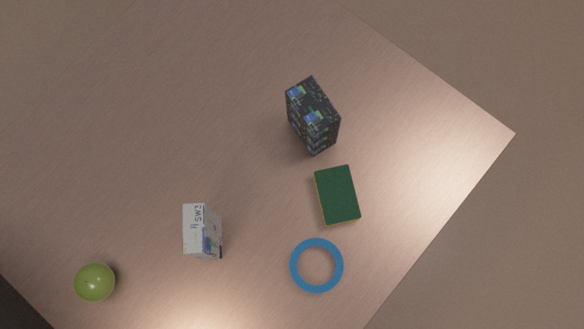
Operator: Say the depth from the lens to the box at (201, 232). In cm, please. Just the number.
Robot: 85.1
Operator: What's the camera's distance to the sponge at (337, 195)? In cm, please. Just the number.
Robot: 100.6
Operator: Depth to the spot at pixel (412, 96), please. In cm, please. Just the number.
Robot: 109.2
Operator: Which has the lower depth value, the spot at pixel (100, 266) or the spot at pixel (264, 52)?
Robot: spot at pixel (100, 266)
